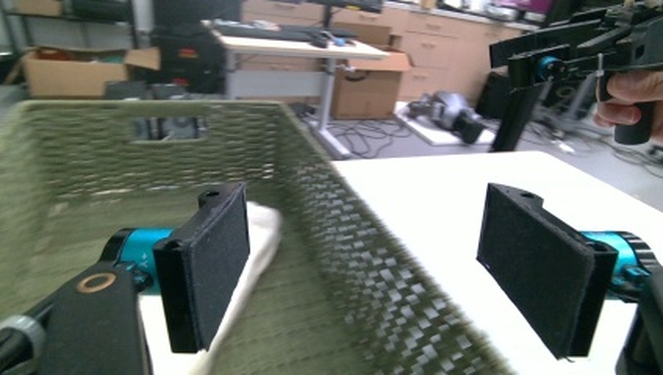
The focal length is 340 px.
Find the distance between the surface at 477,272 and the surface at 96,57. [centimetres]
270 cm
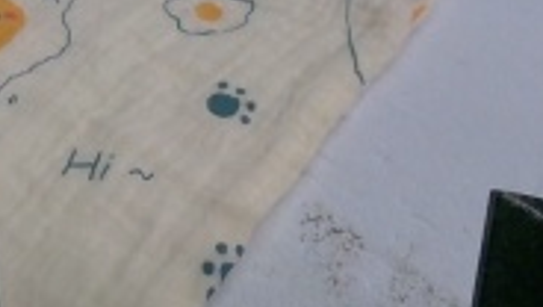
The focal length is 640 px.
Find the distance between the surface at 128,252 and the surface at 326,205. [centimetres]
6 cm
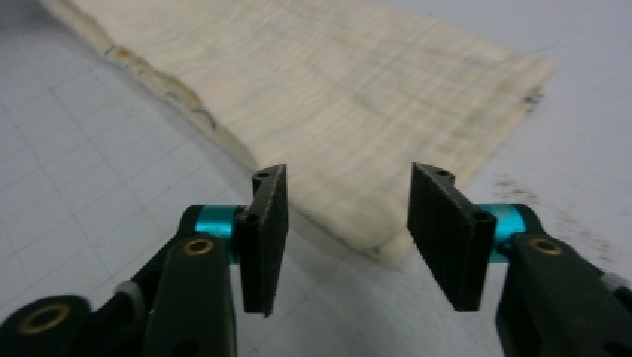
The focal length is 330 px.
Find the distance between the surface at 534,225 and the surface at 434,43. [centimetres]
16 cm
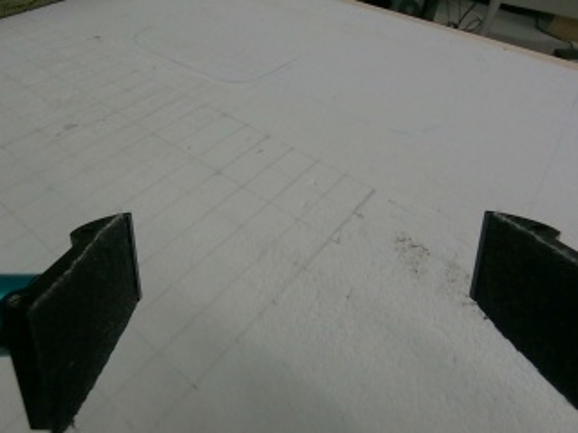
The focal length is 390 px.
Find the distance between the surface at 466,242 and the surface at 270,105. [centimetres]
16 cm
